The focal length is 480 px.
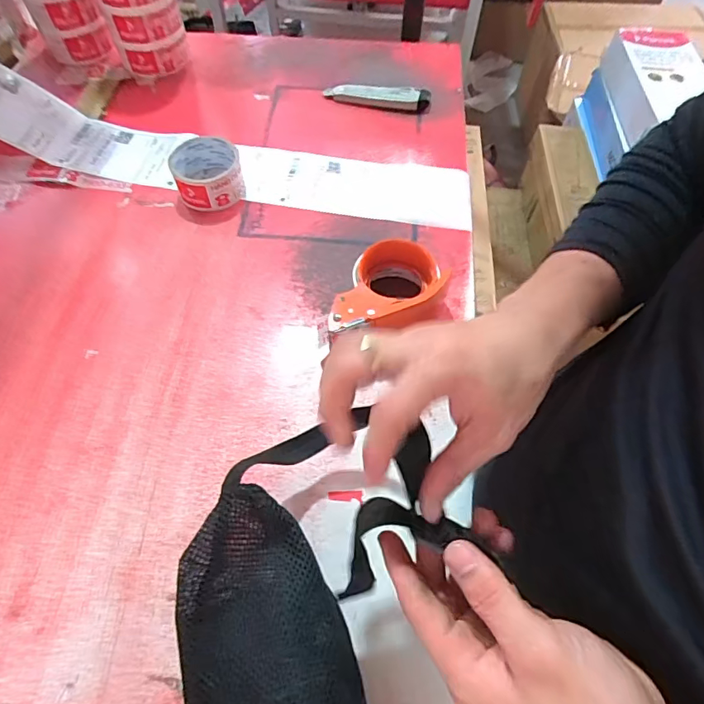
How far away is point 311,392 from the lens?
487 millimetres

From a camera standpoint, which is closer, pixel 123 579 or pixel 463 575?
pixel 463 575

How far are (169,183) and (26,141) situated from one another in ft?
0.62

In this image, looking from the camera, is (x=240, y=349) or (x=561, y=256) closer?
(x=561, y=256)

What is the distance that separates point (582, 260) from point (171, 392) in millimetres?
386

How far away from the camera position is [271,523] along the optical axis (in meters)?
0.34

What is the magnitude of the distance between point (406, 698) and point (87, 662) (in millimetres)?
247

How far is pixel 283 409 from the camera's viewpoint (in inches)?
18.72

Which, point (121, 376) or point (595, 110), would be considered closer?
point (121, 376)

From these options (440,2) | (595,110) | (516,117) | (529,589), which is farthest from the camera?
(516,117)

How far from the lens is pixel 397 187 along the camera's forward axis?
2.170 feet

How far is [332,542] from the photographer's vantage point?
0.41m

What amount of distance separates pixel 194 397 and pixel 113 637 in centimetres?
20.9

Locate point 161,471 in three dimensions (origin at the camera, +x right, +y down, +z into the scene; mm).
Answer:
(-176, 111, 444)

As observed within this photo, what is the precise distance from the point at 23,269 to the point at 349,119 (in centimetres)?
47.1

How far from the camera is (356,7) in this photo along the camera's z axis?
1.59 m

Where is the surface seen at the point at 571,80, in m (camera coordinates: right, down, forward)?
(0.663, -0.821, 1.451)

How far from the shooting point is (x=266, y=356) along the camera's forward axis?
505 millimetres

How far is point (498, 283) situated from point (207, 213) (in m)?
0.66

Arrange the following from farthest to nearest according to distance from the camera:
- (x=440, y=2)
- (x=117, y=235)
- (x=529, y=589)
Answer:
(x=440, y=2), (x=117, y=235), (x=529, y=589)

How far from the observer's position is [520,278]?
3.389 feet

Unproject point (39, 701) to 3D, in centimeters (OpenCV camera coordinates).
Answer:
(-23.4, 26.1, 35.8)

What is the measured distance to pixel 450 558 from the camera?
0.785ft
